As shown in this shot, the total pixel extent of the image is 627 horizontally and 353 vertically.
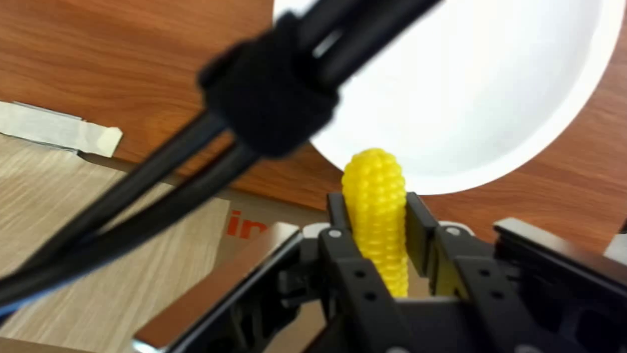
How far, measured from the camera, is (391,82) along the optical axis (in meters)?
0.284

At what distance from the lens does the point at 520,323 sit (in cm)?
7.8

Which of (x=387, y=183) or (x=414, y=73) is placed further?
(x=414, y=73)

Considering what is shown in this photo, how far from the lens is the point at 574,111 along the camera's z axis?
0.776 feet

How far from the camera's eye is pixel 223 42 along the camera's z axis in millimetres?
271

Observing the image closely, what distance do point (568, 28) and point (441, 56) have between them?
8.1 cm

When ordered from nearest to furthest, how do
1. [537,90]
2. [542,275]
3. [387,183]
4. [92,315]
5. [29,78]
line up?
[542,275] → [387,183] → [92,315] → [537,90] → [29,78]

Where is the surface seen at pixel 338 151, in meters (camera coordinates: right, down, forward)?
(0.016, -0.016, 0.235)

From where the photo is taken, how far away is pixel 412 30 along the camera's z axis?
27.5 cm

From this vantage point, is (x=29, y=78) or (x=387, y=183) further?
(x=29, y=78)

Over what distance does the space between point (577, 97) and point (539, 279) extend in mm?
176

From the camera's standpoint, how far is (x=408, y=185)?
24.8cm

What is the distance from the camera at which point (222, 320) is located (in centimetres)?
9.0

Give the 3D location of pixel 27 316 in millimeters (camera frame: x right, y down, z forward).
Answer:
(-144, 71, 185)

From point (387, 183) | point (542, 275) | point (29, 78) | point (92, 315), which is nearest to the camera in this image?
point (542, 275)

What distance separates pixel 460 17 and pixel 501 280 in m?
0.238

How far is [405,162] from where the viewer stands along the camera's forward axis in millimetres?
266

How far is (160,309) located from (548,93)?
28.3 centimetres

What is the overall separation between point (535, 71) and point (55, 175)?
1.141 feet

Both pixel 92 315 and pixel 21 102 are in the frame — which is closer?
pixel 92 315

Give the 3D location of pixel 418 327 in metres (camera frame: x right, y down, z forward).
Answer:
(0.024, 0.035, 0.085)

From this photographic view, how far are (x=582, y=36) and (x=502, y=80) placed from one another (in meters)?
0.052

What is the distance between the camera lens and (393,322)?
0.255ft
